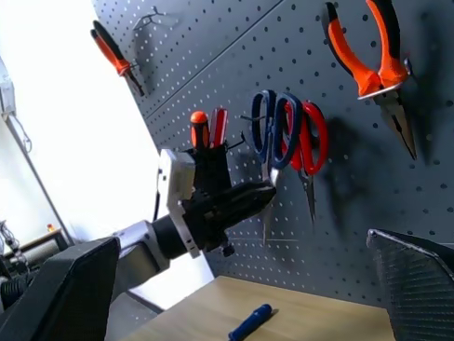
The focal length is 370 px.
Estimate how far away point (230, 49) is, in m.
0.486
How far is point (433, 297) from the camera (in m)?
0.074
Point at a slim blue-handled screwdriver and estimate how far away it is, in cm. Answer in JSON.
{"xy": [263, 312], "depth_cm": 57.9}
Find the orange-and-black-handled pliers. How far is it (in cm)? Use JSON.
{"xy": [103, 39], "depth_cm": 64.2}
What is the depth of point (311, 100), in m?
0.411
